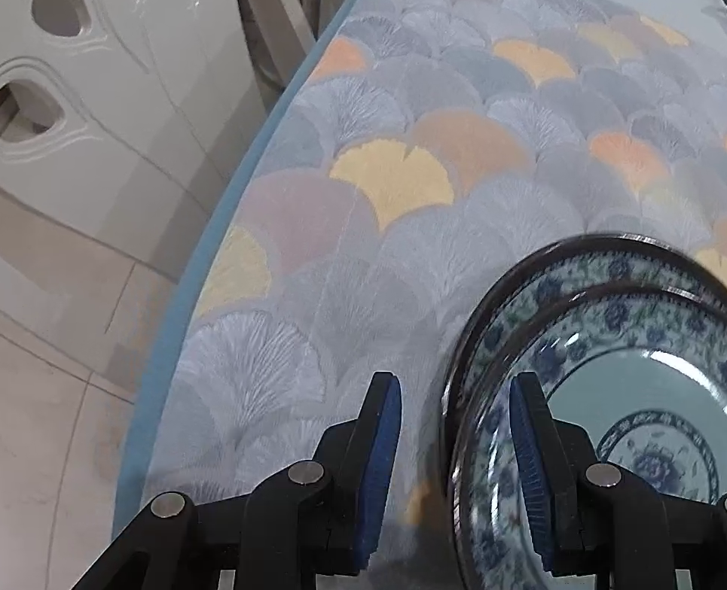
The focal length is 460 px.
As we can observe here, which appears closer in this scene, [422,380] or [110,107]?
[422,380]

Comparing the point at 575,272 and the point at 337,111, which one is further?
the point at 337,111

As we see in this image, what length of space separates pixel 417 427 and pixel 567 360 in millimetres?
62

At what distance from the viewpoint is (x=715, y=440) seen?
14.9 cm

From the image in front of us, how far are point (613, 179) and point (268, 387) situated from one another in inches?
8.08

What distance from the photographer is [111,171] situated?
10.37 inches

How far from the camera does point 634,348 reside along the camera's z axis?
6.53 inches

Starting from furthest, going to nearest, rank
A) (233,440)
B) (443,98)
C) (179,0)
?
(179,0)
(443,98)
(233,440)

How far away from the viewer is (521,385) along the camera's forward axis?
11.2 centimetres

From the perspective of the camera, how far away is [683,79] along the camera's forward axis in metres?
0.28

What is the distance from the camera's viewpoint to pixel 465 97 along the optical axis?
23.2cm

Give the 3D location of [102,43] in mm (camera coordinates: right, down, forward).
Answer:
(-172, -148, 224)

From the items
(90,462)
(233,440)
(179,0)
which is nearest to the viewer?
(233,440)

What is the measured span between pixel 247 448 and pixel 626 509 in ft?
0.42

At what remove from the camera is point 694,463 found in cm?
14.7

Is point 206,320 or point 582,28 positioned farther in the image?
point 582,28

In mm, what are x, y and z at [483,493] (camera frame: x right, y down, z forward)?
(35, 63, 134)

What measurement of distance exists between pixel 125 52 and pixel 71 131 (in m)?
0.06

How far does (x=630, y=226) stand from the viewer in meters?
0.21

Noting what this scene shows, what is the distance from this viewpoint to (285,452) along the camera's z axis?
6.24 inches

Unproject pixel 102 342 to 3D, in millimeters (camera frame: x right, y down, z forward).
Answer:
(-174, 33, 270)

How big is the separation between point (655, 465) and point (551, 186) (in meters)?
0.14

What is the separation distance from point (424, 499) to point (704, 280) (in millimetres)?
157
